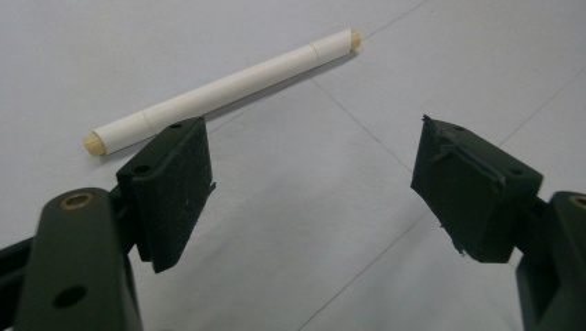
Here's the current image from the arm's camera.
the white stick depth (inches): 5.8
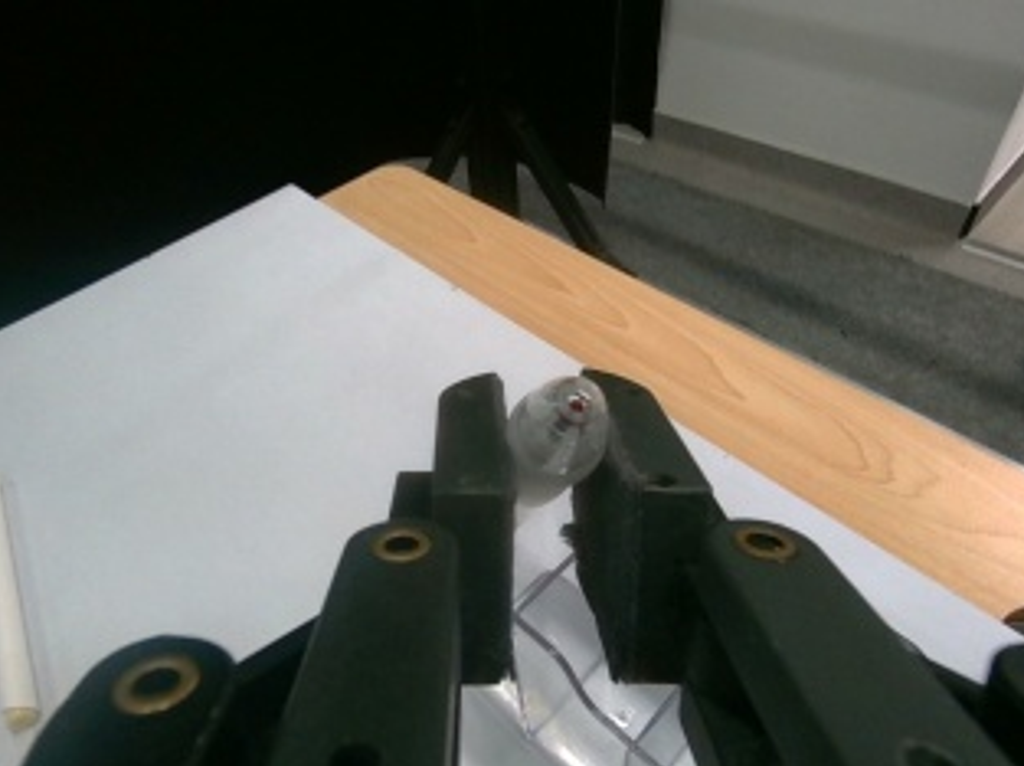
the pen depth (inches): 3.4
